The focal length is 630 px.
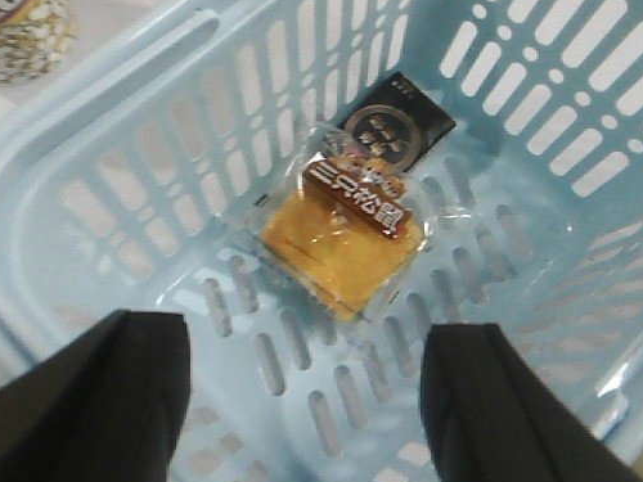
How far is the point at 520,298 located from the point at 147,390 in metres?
0.343

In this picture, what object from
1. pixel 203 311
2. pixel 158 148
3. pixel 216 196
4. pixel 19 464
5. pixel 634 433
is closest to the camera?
pixel 19 464

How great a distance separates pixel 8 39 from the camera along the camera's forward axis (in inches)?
14.86

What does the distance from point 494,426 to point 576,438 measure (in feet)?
0.034

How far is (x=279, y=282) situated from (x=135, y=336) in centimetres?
29.0

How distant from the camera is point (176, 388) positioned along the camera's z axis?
107mm

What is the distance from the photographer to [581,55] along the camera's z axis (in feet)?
1.090

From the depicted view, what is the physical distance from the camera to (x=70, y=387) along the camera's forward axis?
0.086m

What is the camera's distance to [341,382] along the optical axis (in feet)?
1.256

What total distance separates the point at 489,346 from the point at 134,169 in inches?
8.31

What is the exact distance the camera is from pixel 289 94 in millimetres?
339

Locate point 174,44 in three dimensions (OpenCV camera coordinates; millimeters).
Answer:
(-56, -75, 239)

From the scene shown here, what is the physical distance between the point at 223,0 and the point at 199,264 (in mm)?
187

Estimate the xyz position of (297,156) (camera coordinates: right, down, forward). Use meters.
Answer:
(-0.016, -0.056, 0.413)

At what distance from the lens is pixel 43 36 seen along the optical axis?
0.398 meters

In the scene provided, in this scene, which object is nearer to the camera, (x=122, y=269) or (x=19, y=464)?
(x=19, y=464)

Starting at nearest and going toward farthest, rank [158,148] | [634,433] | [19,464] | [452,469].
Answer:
[19,464]
[452,469]
[634,433]
[158,148]

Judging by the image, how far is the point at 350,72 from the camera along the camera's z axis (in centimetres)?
37.7

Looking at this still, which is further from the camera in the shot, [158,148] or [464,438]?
[158,148]

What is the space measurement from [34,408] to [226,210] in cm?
31.2

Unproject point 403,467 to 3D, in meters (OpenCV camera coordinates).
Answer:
(0.046, 0.126, 0.361)

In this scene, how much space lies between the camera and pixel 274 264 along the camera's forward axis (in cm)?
36.2
